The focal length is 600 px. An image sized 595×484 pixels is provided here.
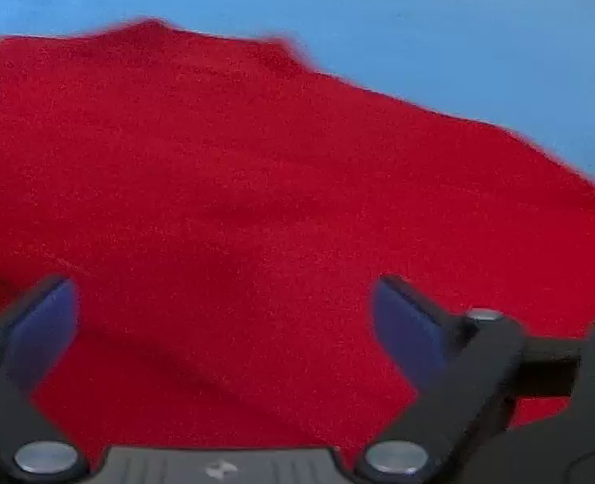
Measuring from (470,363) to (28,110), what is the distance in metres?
0.268

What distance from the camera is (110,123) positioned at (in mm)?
277

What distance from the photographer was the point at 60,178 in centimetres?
24.7

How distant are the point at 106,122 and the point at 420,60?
0.211 meters

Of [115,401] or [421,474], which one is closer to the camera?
[421,474]

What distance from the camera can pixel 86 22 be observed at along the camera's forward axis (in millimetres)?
376

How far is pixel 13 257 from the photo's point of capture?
0.191 metres

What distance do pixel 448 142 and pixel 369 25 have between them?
16.2cm

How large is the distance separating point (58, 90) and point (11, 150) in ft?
0.185

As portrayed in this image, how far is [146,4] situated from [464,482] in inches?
16.35

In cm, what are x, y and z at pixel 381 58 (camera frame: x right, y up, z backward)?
(5.7, 11.8, -37.4)

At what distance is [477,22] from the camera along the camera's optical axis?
0.429m

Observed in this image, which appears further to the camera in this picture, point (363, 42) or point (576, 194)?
point (363, 42)

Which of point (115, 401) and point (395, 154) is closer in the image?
point (115, 401)

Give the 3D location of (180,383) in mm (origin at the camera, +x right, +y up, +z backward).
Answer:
(-34, -44, -175)

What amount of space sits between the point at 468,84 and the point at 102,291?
267 mm

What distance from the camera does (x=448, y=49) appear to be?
393 mm

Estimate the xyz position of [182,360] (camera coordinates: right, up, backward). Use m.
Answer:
(-0.035, -0.037, -0.179)

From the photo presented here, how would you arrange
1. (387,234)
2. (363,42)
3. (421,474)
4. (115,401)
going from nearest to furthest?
(421,474) < (115,401) < (387,234) < (363,42)

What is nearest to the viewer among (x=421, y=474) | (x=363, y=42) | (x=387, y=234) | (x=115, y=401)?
(x=421, y=474)

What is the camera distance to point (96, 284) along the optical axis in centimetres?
19.8

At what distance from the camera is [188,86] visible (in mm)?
308

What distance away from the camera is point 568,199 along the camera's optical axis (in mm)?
265
